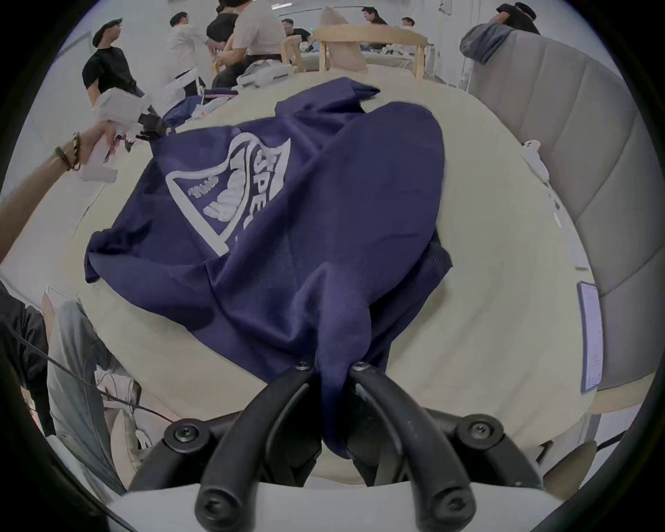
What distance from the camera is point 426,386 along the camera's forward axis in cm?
12.4

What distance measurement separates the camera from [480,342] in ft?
0.43

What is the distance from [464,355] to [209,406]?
231 millimetres

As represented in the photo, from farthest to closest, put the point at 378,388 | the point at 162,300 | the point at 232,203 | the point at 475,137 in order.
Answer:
1. the point at 475,137
2. the point at 232,203
3. the point at 162,300
4. the point at 378,388

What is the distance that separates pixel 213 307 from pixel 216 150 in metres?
0.26

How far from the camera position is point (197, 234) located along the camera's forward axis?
191 mm

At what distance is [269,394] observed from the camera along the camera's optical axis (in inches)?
2.50

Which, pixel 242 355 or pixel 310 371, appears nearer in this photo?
pixel 310 371

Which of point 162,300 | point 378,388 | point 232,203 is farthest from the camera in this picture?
point 232,203

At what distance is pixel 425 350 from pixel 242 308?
0.491ft

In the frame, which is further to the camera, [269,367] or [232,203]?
[232,203]

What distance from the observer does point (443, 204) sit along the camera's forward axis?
0.641ft

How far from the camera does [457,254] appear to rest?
16.9 centimetres

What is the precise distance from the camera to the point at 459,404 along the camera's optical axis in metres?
0.11

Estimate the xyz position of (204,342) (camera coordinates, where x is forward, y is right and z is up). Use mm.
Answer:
(146, -115, -68)

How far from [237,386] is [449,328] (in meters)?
0.19

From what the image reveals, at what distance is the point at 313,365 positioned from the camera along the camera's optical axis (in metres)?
0.09

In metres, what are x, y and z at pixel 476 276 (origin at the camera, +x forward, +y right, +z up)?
(0.157, 0.139, -0.010)

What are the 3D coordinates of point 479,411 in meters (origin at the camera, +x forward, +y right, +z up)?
(0.105, 0.124, -0.122)

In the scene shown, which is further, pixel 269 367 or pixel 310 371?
pixel 269 367

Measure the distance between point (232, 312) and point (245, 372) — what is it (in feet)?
0.17

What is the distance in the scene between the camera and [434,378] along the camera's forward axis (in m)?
0.13
